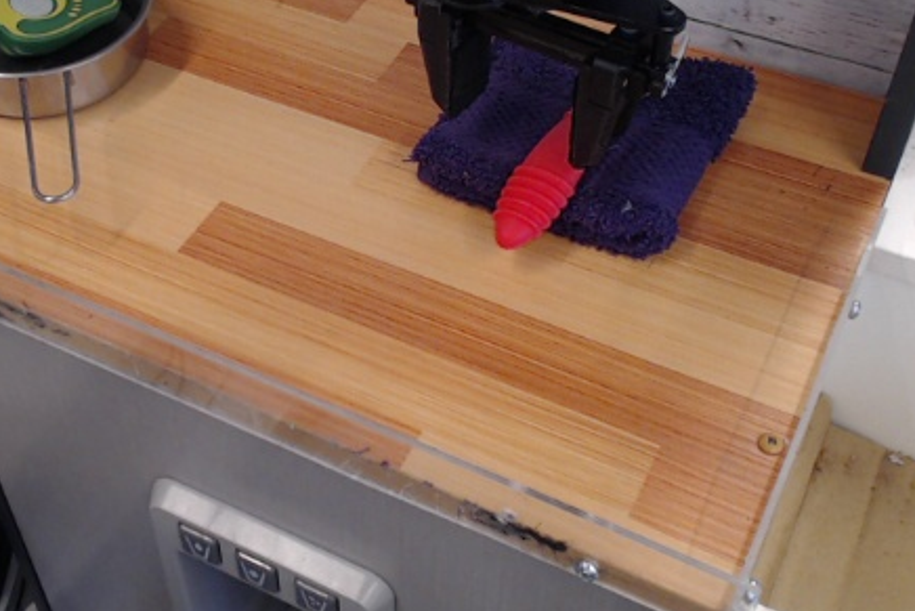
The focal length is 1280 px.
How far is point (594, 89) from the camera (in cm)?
41.9
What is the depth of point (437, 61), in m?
0.458
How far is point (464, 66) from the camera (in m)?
0.464
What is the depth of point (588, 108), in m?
0.426
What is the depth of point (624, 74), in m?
0.414
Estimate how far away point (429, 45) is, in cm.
45.5
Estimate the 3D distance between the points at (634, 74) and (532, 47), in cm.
3.9
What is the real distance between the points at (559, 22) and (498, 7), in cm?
2.2
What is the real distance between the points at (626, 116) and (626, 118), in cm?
0.1
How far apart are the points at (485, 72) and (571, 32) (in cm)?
5.8
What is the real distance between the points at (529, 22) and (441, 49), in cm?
3.5
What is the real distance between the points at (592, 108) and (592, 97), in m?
0.004
